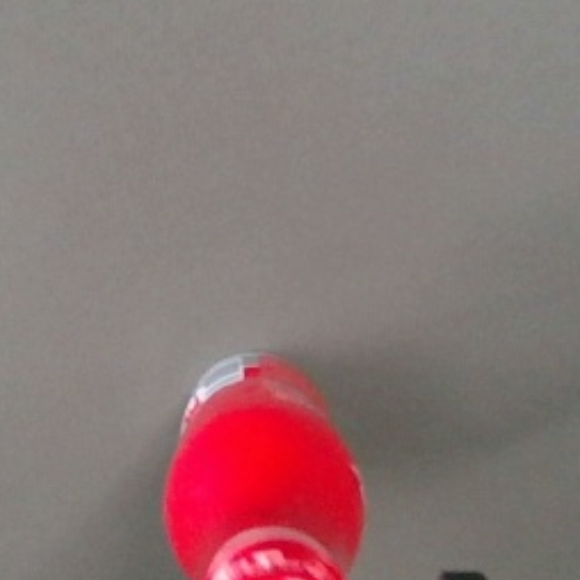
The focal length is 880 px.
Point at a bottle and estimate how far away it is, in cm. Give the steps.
Pixel: (263, 496)
Edge pixels: (170, 535), (359, 535)
Apparent span = 359 - 170 = 189 px
Actual span ≈ 4.5 cm
Depth = focal length × actual span / apparent span = 880 × 4.5 / 189 = 21.0 cm
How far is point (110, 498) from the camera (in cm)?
32.5
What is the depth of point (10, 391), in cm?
32.1
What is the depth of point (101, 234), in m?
0.318
